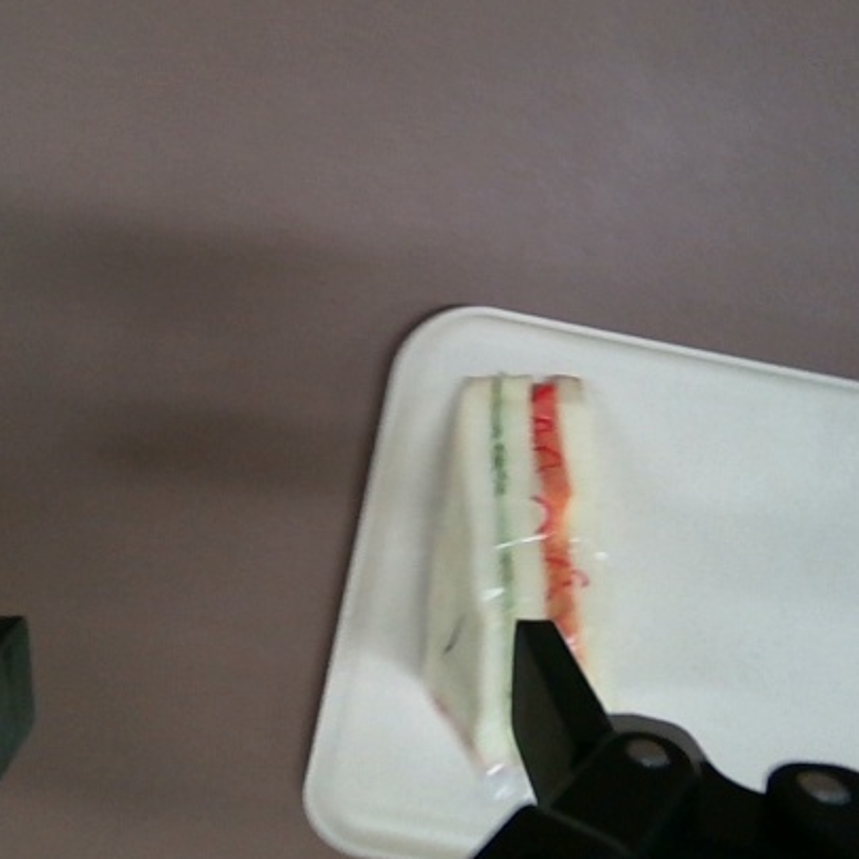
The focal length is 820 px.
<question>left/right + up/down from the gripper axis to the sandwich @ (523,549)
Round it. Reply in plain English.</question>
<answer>The gripper should go 8 cm right and 4 cm down.</answer>
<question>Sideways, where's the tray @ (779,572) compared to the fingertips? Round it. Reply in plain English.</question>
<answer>Estimate: 20 cm right.</answer>
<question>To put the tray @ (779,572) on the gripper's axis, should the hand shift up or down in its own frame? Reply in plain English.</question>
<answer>In the tool frame, the vertical direction toward the tray @ (779,572) is down.</answer>
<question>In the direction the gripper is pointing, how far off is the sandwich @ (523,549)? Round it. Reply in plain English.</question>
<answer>Roughly 13 cm.</answer>
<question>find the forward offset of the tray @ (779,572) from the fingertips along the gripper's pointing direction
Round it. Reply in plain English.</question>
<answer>18 cm from the fingertips.</answer>
